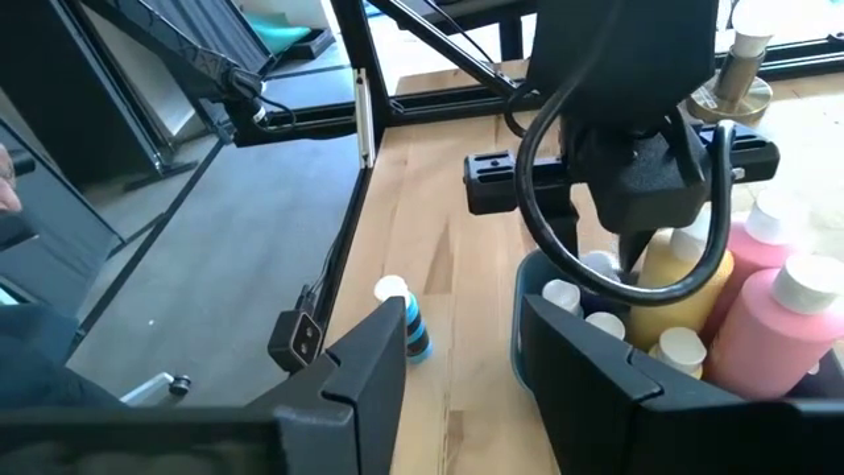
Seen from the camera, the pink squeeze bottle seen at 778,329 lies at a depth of 23.3 centimetres.
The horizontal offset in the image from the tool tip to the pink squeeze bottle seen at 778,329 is 18.0 centimetres right.
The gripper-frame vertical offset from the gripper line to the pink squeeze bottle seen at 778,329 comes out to 7.3 centimetres down.
